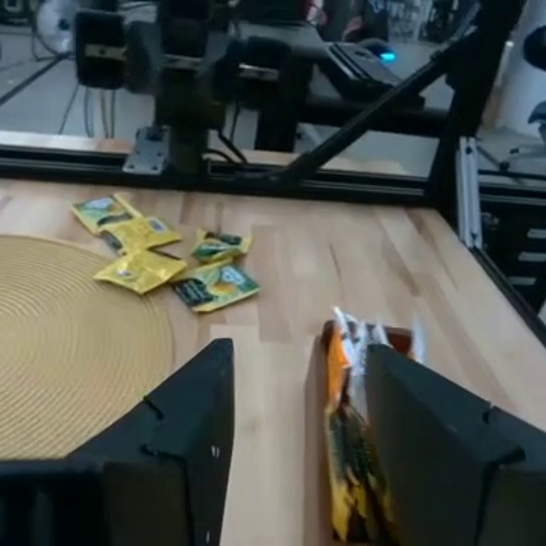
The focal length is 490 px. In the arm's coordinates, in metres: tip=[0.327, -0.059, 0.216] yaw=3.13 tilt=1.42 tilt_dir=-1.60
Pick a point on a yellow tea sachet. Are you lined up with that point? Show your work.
Yellow tea sachet: pixel (216, 285)
Where the gripper would land if it went straight down: below the picture
Offset right in the picture ~ -0.034 m
Offset up in the picture ~ 0.338 m
Picture right, in the arm's axes = (cos(yaw), sin(yaw)) = (cos(3.13), sin(3.13)) = (-1.000, 0.012)
Picture up, in the arm's axes = (-sin(yaw), cos(yaw)) = (-0.012, -1.000)
Move = offset right * picture right + offset up * picture up = -0.034 * (-1.000, 0.012) + 0.338 * (-0.012, -1.000) = (0.030, -0.338) m
Target = tip + move = (0.327, -0.059) + (0.030, -0.338) = (0.357, -0.397) m
Length of the move = sqrt(0.030**2 + (-0.338)**2) = 0.339 m
Lined up (within 0.02 m)? 0.339 >= 0.02, so no
